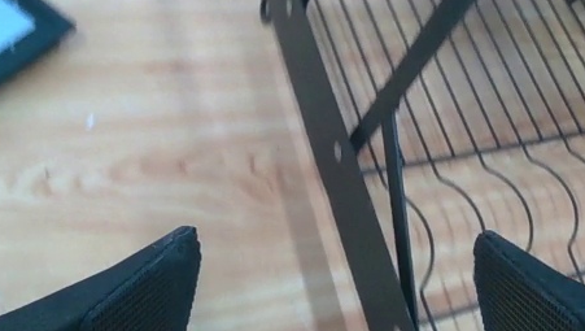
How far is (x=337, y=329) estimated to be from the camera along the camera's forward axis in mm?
304

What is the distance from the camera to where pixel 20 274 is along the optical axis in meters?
0.285

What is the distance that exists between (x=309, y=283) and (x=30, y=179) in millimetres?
159

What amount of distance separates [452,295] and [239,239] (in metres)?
0.130

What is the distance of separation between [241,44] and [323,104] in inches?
3.58

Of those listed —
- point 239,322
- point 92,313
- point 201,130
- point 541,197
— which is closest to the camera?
point 92,313

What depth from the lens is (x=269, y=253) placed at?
1.032 ft

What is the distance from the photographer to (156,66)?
0.351 meters

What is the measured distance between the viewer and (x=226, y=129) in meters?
0.343

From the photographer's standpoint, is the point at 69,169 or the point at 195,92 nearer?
the point at 69,169

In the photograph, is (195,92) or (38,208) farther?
(195,92)

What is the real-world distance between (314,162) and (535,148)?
6.50 inches

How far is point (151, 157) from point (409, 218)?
0.518 feet

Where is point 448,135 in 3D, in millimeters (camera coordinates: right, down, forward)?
(107, -20, 376)

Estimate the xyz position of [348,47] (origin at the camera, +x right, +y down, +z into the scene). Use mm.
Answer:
(39, -82, 389)

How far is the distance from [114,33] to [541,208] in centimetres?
29.9

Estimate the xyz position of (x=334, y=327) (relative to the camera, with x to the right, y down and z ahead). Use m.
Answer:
(0.023, 0.088, 0.303)

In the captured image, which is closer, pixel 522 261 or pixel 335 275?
pixel 522 261

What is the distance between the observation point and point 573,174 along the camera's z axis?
385mm

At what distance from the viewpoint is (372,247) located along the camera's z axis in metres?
0.274

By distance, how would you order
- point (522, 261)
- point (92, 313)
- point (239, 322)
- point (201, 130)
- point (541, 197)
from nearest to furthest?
point (92, 313) < point (522, 261) < point (239, 322) < point (201, 130) < point (541, 197)

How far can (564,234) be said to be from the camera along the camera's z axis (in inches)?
14.23

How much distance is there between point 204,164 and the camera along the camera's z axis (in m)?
0.330
